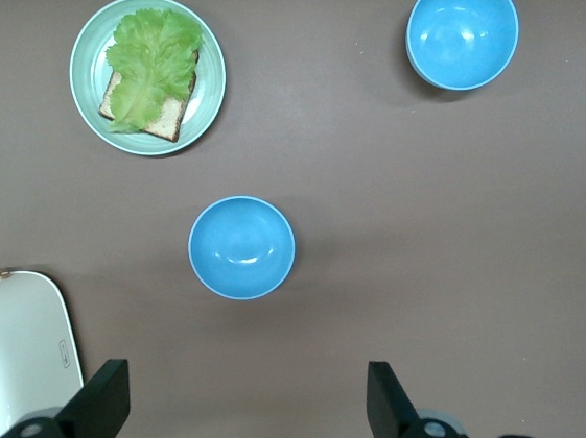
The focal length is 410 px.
lateral correction for the toaster at (8,364) = 28.2 centimeters left
TCP approach offset of the toaster at (8,364) = 26.3 centimeters
